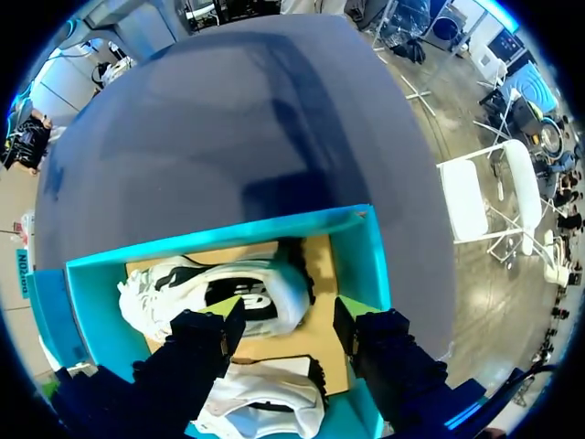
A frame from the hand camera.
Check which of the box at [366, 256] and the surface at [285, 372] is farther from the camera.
the surface at [285, 372]
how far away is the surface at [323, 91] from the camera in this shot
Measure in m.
0.285m
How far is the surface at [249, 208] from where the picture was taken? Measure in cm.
26.5cm
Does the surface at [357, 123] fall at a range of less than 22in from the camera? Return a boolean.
true
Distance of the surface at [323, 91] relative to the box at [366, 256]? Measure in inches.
11.9in
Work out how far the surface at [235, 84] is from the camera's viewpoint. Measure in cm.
28.7cm
